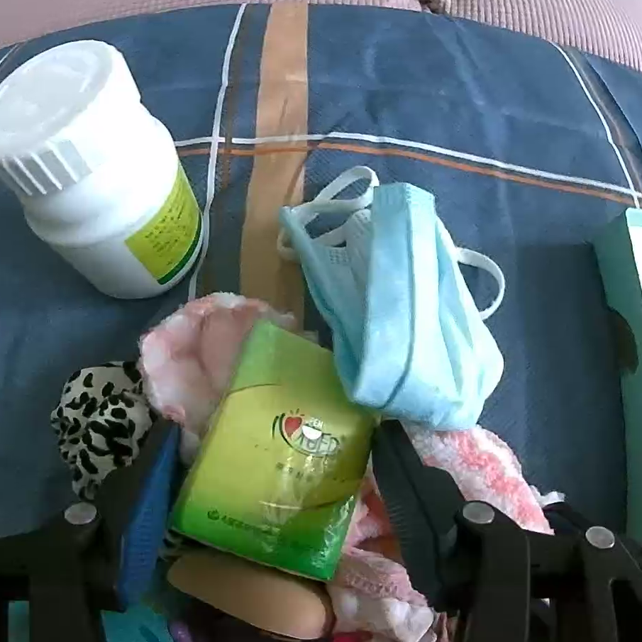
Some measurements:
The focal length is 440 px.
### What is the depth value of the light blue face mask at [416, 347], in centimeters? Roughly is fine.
10 cm

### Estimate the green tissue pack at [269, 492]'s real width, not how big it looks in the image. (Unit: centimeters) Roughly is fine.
4 cm

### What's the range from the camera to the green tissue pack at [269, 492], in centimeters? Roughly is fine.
10 cm

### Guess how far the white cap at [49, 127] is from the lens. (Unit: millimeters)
92 mm

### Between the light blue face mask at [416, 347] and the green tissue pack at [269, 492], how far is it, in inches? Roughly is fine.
2 in

